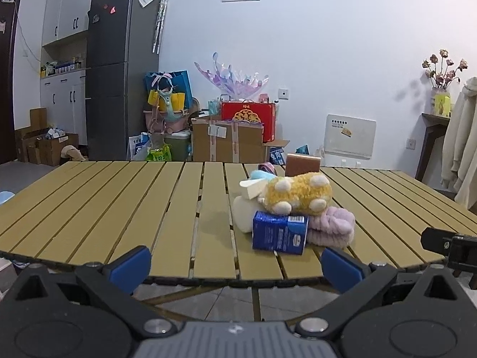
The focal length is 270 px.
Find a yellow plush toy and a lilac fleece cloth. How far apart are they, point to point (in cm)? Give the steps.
Yellow plush toy: pixel (303, 194), depth ≈ 33.8 cm
Lilac fleece cloth: pixel (332, 228), depth ≈ 36.3 cm
Gap in the image plane ≈ 7.3 cm
Depth gap = 36.3 − 33.8 = 2.5 cm
Distance = √(gap in the image plane² + depth gap²) = √(7.3² + 2.5²) = 7.7 cm
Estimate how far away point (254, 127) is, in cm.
170.8
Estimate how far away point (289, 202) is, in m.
0.34
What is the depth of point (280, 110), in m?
2.22
